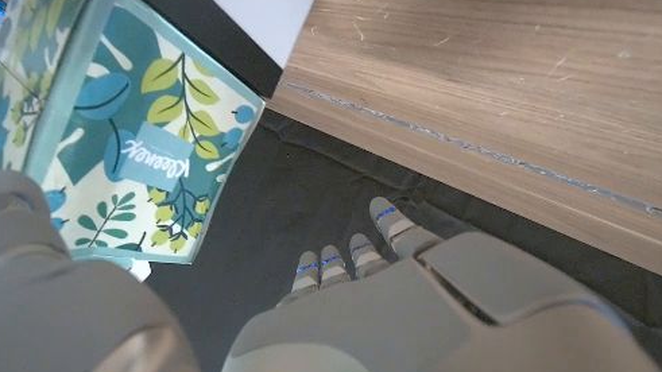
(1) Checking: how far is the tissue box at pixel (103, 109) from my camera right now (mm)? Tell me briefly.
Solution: Close to 143 mm.
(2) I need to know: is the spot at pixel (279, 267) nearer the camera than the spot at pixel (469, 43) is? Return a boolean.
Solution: false
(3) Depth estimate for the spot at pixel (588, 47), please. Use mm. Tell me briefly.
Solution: 157 mm or so.
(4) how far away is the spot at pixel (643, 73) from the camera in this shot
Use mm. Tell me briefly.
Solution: Roughly 154 mm from the viewpoint.
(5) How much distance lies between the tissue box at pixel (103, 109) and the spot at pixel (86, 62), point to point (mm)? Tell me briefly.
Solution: About 19 mm.
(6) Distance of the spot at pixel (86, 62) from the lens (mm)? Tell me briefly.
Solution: 132 mm from the camera.
